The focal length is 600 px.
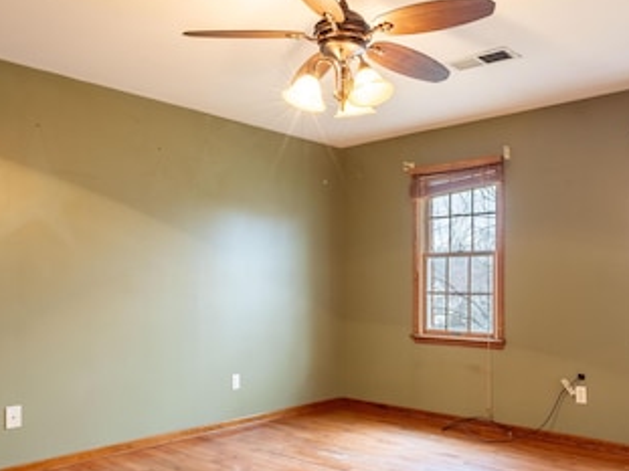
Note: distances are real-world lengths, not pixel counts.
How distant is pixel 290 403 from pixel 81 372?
1.92 m

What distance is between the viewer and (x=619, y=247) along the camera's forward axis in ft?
13.3

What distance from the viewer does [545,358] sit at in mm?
4354

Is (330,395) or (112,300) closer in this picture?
(112,300)

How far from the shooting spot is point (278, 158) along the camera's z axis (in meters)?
5.39

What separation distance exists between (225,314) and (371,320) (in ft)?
4.72

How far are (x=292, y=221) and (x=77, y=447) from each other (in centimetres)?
254

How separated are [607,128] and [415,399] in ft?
8.78

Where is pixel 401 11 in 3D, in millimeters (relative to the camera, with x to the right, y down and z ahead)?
(335, -834, 2322)

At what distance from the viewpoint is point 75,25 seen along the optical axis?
10.9ft

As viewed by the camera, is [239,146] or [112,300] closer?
[112,300]

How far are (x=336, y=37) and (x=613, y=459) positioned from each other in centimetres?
326

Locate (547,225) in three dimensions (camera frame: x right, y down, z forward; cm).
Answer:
(176, -7, 444)

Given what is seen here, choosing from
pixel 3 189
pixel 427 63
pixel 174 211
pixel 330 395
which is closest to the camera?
pixel 427 63

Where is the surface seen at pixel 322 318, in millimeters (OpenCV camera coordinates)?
(89, 799, 5636)

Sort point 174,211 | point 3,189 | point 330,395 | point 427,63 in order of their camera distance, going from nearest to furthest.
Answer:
1. point 427,63
2. point 3,189
3. point 174,211
4. point 330,395

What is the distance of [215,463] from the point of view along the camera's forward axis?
12.6 feet

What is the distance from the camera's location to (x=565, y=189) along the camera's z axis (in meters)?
4.36

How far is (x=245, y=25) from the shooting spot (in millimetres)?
3233

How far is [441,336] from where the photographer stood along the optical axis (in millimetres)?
5043

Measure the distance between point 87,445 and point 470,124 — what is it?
3767mm

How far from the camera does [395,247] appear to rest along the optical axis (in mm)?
5432
